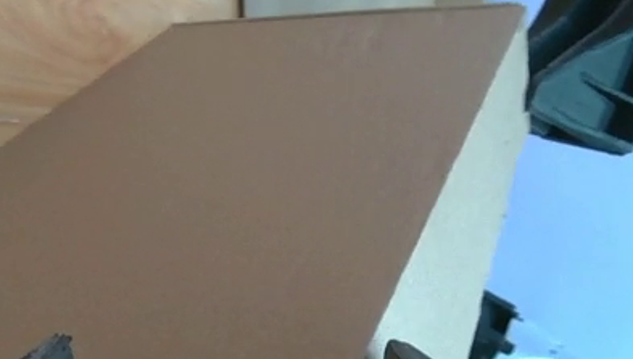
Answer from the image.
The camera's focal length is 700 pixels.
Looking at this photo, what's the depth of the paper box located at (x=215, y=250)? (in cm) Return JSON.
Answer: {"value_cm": 18.4}
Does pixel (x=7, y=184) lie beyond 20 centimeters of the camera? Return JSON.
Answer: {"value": true}
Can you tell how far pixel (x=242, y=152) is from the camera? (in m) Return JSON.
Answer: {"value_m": 0.232}
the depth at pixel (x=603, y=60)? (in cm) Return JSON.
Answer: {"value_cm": 35.9}
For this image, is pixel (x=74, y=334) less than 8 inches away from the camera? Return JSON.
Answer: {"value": true}
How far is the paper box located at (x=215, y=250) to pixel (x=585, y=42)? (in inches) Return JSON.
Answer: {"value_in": 9.4}
